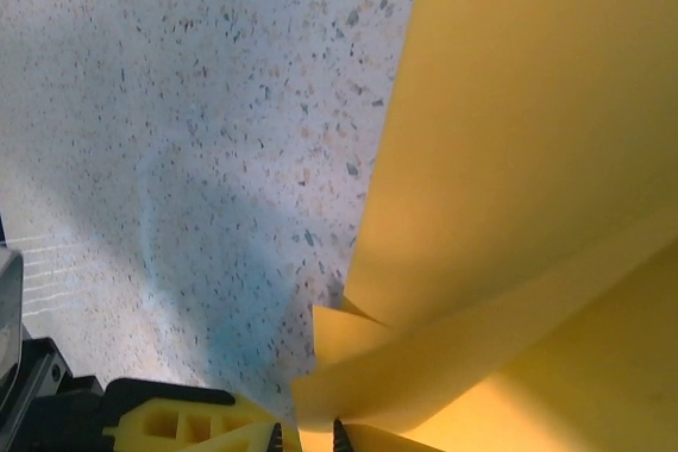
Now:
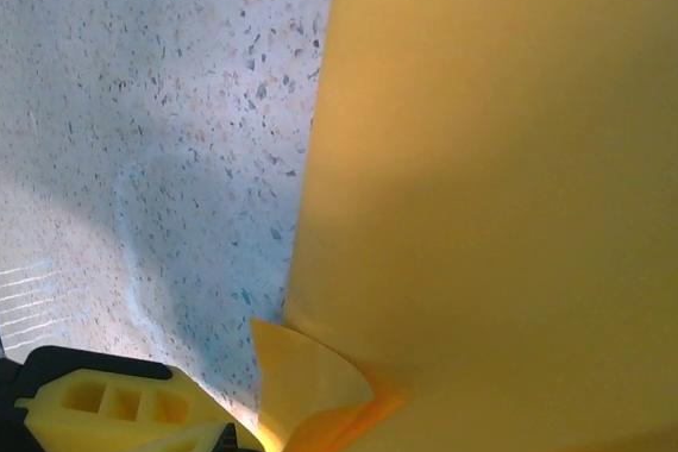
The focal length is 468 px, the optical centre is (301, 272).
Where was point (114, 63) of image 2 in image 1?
[182, 2]
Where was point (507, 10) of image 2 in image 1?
out of view
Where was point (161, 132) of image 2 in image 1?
[228, 71]
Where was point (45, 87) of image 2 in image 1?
[98, 35]
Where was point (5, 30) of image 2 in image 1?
out of view
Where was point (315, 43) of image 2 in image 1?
out of view
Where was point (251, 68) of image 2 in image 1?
out of view
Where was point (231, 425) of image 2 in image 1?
on the gripper
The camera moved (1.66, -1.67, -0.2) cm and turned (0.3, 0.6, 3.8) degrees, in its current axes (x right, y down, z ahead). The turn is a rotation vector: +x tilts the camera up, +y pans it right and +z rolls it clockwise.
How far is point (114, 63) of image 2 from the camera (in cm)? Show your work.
Match in image 1: (182, 2)
Lens distortion: small
With the camera's turn undone = (182, 2) rotated by (-0.3, -0.6, -3.8) degrees = (160, 13)
Parallax in y = 13 - 63 = -50 px
Pixels from centre = 13 - 272 = -259 px
Depth = (focal length * move down - pixels from centre * move ahead) / parallax = (468 * (-1.67) - (-259) * (-0.2)) / (-50) = (-781.56 - 51.8) / (-50) = -833.36 / (-50) = 16.7 cm
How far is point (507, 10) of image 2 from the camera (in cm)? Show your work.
Match in image 1: out of view, so can't triangulate
Depth ≈ 6.8 cm
